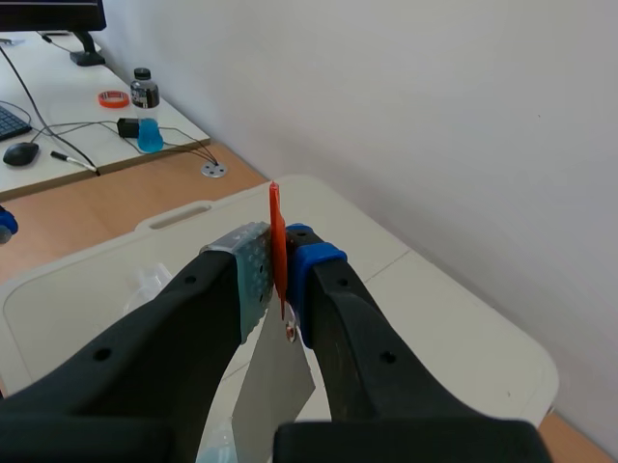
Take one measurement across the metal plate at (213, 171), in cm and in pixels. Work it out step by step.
Real span ≈ 7.0 cm
Edges: (202, 168), (227, 171)
Apparent span = √((227 − 202)² + (171 − 168)²) = 25 px
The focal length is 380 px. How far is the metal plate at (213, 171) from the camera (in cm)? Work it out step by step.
Distance = focal length × real span ÷ apparent span = 380 × 7.0 ÷ 25 = 106.4 cm
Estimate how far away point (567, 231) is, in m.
0.559
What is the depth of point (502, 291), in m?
0.677
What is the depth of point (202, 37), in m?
1.028
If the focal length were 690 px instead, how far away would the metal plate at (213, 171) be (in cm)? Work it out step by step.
Distance = focal length × real span ÷ apparent span = 690 × 7.0 ÷ 25 = 193.2 cm
